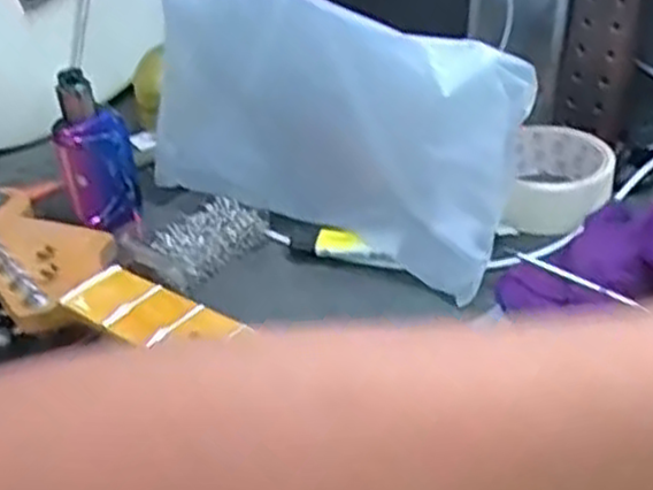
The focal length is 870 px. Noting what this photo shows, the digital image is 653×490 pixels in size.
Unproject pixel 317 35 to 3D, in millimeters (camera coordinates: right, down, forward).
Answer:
(-6, -137, 565)

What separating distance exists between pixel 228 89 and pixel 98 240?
0.146 meters

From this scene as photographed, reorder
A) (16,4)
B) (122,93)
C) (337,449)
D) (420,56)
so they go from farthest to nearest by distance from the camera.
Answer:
1. (122,93)
2. (16,4)
3. (420,56)
4. (337,449)

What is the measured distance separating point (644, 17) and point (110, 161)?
0.419 metres

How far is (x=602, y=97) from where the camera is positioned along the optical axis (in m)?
0.672

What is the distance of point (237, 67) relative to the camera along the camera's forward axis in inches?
24.04

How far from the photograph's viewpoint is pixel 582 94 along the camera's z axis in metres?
0.680

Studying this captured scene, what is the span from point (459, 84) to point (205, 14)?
0.208m

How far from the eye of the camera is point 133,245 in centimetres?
57.6

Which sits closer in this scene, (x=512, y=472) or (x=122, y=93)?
(x=512, y=472)

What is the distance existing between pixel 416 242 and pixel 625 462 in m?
0.336

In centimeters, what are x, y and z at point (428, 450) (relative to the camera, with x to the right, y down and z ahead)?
(2.8, 5.6, 23.6)

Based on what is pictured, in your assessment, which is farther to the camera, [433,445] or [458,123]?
[458,123]

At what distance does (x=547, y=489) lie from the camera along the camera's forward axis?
244 mm

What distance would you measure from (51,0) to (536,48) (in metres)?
0.429

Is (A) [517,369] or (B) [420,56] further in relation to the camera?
(B) [420,56]

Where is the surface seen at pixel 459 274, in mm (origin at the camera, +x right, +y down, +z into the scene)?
(84, 18, 548)

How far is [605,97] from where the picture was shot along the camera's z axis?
0.671m

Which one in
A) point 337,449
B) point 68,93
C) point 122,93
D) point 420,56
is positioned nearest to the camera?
point 337,449

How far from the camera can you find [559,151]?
661 millimetres

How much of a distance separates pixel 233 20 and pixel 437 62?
0.552 ft

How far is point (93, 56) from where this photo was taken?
79.5 centimetres

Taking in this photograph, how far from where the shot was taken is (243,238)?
60.4cm
